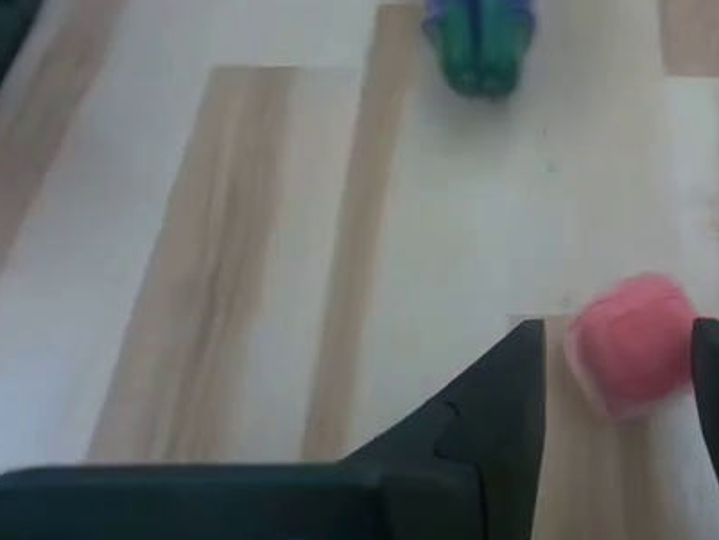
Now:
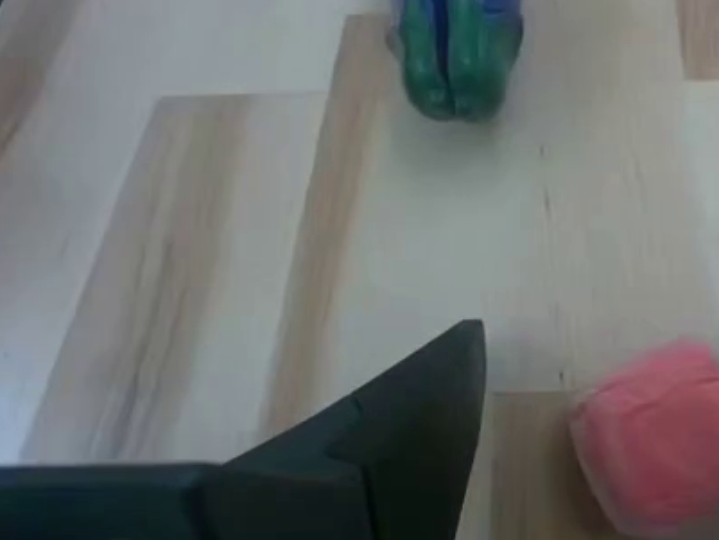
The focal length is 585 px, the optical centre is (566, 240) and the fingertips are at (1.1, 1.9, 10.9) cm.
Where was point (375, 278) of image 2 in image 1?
[412, 229]
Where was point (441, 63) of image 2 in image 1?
[475, 52]
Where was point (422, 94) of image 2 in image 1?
[457, 76]
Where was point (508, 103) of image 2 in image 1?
[520, 86]
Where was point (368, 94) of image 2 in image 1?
[399, 72]
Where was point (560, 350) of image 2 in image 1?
[564, 284]
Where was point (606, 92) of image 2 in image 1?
[599, 81]
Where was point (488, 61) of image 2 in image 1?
[510, 51]
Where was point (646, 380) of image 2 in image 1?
[627, 297]
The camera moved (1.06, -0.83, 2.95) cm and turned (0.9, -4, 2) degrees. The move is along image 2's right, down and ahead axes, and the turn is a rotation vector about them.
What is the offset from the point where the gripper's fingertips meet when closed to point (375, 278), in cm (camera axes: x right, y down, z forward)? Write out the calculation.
Match in image 1: (412, 229)
Lens distortion: small
With the camera's turn undone = (412, 229) rotated by (-0.9, 4, -2) degrees = (455, 243)
Parallax in x = 455 - 375 = 80 px
Pixels from centre = 455 - 566 = -111 px
Depth = (focal length * move right - pixels from centre * move ahead) / parallax = (585 * 1.06 - (-111) * 2.95) / 80 = (620.1 - (-327.45)) / 80 = 947.55 / 80 = 11.8 cm
Right of the camera = (x - centre x) * depth / focal length = (375 - 566) * 11.8 / 585 = -3.9 cm
Down from the camera = (y - centre y) * depth / focal length = (278 - 240) * 11.8 / 585 = 0.8 cm
From the fingertips = (right, down, depth) - fingertips = (-3.9, 0.8, 11.8) - (1.1, 1.9, 10.9) = (-5.0, -1.1, 0.9) cm
Between the fingers? maybe
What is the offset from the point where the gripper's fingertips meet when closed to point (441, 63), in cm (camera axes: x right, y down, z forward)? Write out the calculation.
Match in image 1: (475, 52)
Lens distortion: small
With the camera's turn undone = (475, 52) rotated by (-0.9, 4, -2) degrees = (511, 66)
Parallax in x = 511 - 441 = 70 px
Pixels from centre = 511 - 566 = -55 px
Depth = (focal length * move right - pixels from centre * move ahead) / parallax = (585 * 1.06 - (-55) * 2.95) / 70 = (620.1 - (-162.25)) / 70 = 782.35 / 70 = 11.2 cm
Right of the camera = (x - centre x) * depth / focal length = (441 - 566) * 11.2 / 585 = -2.4 cm
Down from the camera = (y - centre y) * depth / focal length = (63 - 240) * 11.2 / 585 = -3.4 cm
From the fingertips = (right, down, depth) - fingertips = (-2.4, -3.4, 11.2) - (1.1, 1.9, 10.9) = (-3.5, -5.3, 0.3) cm
Between the fingers? no
